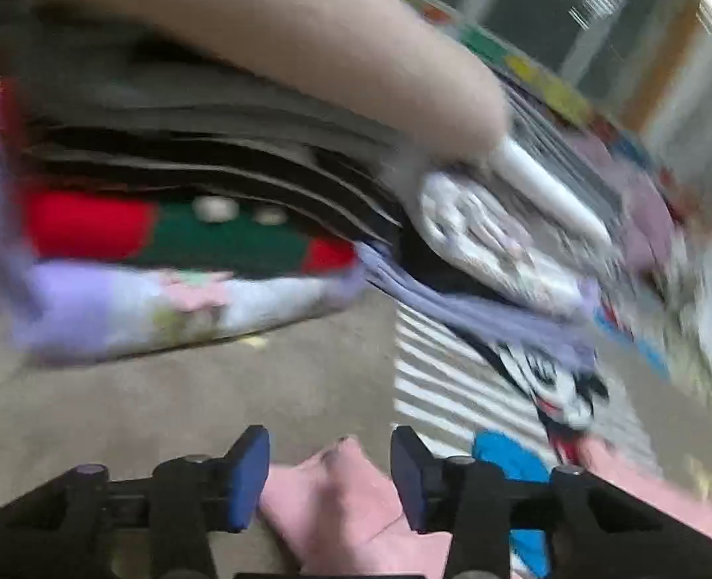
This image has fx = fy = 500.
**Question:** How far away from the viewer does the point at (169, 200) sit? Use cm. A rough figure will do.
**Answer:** 19 centimeters

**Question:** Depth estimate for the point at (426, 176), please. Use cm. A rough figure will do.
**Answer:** 38 centimeters

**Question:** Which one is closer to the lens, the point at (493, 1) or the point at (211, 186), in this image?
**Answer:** The point at (211, 186)

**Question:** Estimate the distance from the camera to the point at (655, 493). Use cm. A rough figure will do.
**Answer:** 33 centimeters

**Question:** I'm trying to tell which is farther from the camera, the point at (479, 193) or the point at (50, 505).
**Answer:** The point at (479, 193)

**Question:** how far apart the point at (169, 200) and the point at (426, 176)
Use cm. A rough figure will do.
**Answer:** 23 centimeters

